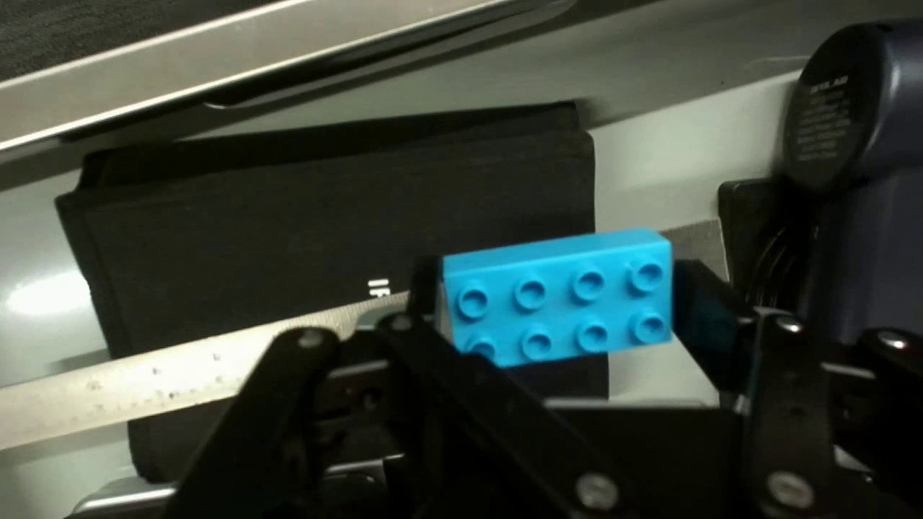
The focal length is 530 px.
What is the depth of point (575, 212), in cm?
22.5
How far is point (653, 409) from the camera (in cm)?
9.6
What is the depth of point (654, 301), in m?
0.161
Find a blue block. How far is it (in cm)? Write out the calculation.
Location: (558, 317)
Opposite edges: (449, 315), (671, 283)
Size in pixels = sqrt((671 - 449)^2 + (315 - 283)^2) = 224 px
True size: about 6.8 cm
Depth = focal length * true size / size in pixels = 530 * 6.8 / 224 = 16.1 cm
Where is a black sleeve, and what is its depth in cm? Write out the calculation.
Location: (325, 202)
Opposite edges: (78, 263), (591, 141)
Size in pixels = sqrt((591 - 78)^2 + (263 - 141)^2) = 527 px
True size: about 22.0 cm
Depth = focal length * true size / size in pixels = 530 * 22.0 / 527 = 22.1 cm
